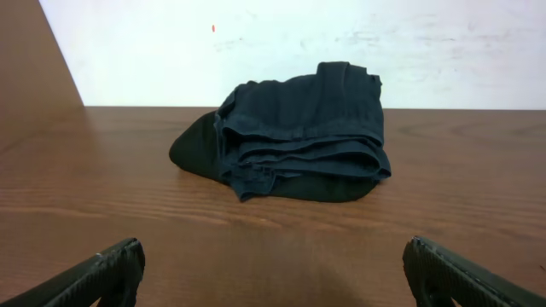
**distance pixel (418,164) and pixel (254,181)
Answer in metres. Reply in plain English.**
I'd say 0.251m.

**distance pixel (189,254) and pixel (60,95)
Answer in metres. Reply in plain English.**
I'd say 0.563m.

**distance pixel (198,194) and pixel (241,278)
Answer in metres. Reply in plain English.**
I'd say 0.145m.

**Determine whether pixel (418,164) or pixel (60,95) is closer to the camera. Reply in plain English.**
Pixel (418,164), I think.

